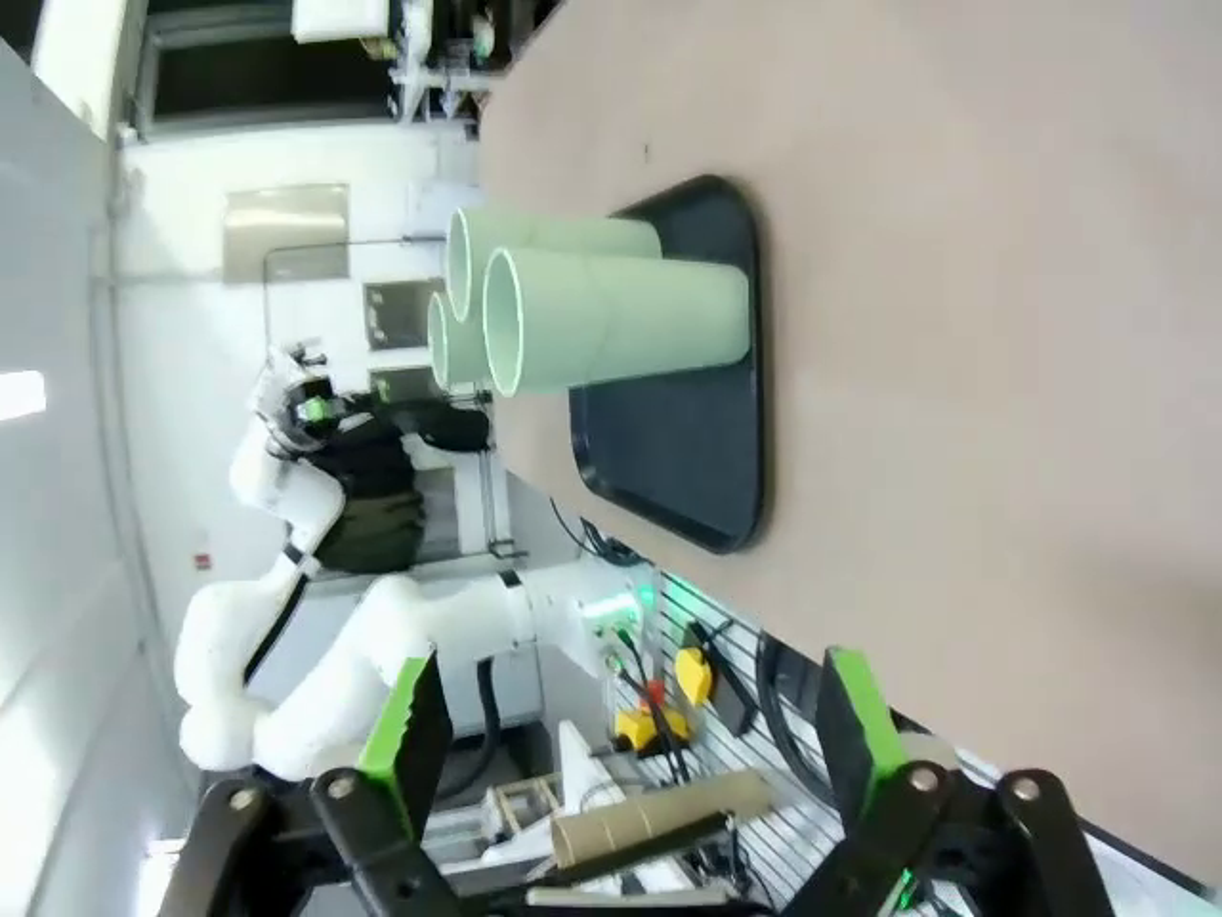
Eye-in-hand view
Measured across, the cup near [569, 319] comes to 7.2 centimeters.
From where the picture was taken, the cup near [569, 319] is about 36.9 centimeters away.
The true length of the cup near [569, 319], not its pixel size, is 16.9 centimeters.
